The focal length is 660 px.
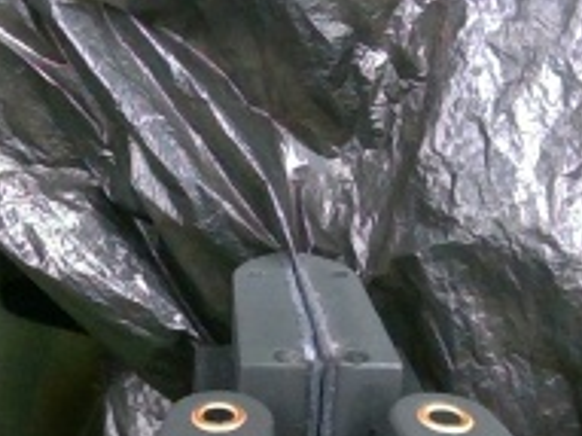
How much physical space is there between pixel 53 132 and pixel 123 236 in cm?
2.8

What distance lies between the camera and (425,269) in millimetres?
134

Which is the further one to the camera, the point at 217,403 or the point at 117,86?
the point at 117,86

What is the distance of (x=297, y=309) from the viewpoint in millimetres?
96

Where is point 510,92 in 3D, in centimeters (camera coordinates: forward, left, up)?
(14.9, -4.7, 2.7)

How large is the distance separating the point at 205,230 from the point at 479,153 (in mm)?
58

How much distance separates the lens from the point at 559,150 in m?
0.143

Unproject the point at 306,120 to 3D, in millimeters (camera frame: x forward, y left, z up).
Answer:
(150, -3, 21)

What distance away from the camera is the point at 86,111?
0.454 ft

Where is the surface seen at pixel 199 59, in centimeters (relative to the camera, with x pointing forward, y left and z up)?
(14.6, 2.0, 3.5)

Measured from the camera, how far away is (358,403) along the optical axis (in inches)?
3.25

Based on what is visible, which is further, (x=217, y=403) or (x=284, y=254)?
(x=284, y=254)

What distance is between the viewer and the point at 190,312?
0.137 meters

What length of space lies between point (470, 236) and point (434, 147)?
0.021 meters

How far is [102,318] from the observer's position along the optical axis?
0.129m

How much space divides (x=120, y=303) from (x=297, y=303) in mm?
47

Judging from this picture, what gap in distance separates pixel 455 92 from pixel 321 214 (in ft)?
0.128

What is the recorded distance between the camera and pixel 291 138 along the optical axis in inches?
5.84

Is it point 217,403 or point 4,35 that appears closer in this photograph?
point 217,403

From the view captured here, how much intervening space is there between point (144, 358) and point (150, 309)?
0.012 m

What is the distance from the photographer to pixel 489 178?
0.446 ft
